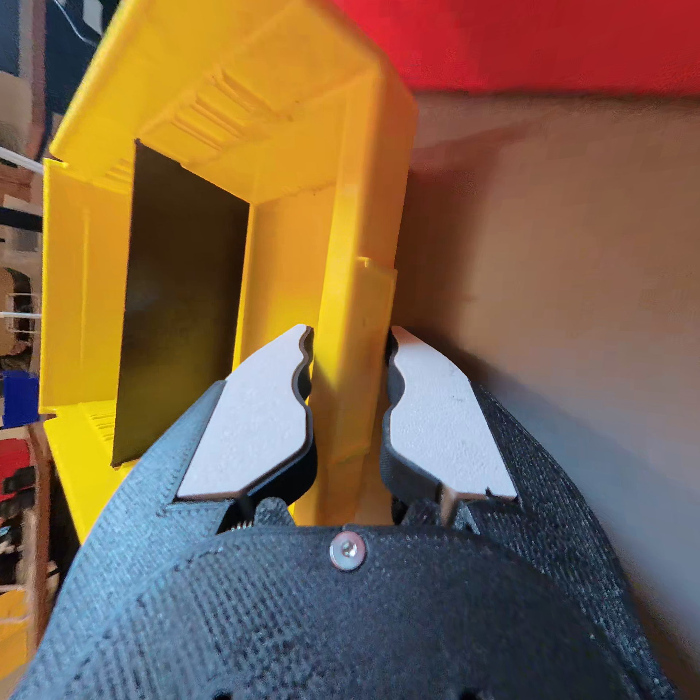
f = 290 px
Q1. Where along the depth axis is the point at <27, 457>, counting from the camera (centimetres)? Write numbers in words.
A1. one hundred thirty-seven centimetres

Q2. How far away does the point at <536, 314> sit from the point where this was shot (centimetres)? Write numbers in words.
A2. eleven centimetres

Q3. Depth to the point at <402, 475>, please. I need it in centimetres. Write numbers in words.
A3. seven centimetres

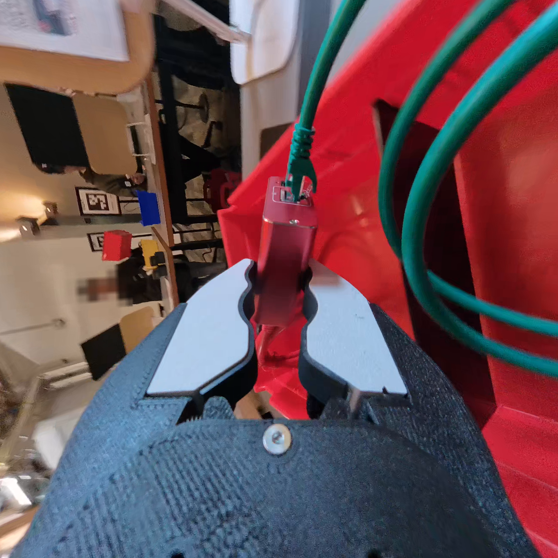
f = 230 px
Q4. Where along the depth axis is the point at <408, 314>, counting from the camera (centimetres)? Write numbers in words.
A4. twenty centimetres

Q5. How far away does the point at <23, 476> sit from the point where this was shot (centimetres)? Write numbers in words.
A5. two hundred ninety centimetres

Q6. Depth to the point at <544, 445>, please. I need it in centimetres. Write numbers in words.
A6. thirteen centimetres

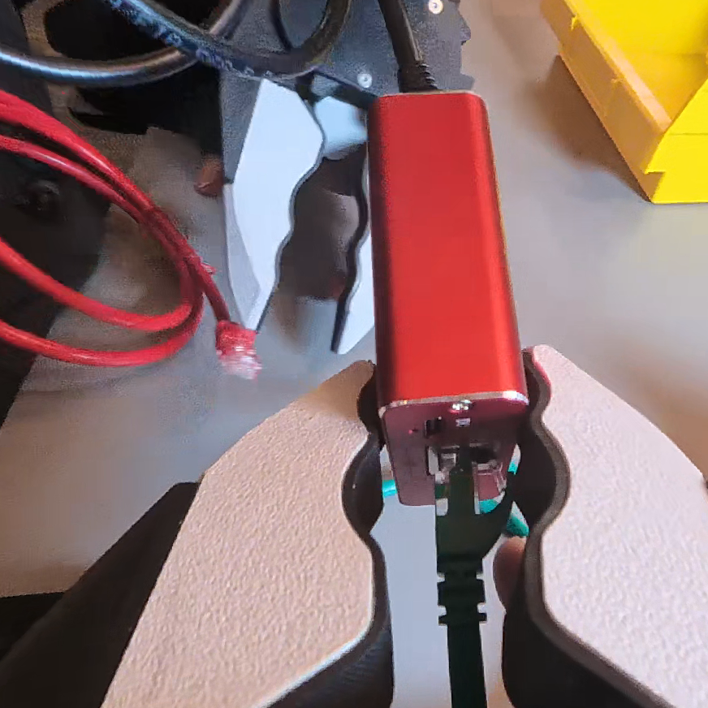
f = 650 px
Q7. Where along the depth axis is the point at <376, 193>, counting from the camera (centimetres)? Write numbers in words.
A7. twelve centimetres

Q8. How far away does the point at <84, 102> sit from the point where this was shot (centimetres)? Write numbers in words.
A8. forty-three centimetres

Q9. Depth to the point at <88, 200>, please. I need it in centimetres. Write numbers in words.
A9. thirty-four centimetres

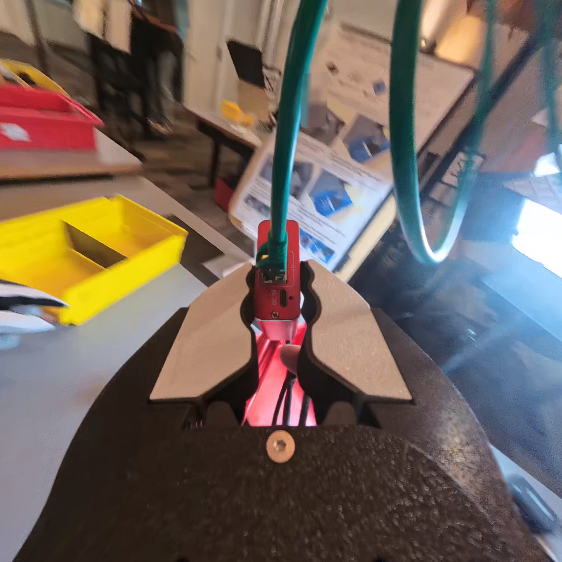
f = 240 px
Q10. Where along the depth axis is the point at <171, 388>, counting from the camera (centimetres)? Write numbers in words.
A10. six centimetres

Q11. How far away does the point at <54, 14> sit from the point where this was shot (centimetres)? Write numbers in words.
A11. three hundred sixty-nine centimetres

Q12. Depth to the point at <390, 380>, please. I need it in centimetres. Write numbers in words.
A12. seven centimetres

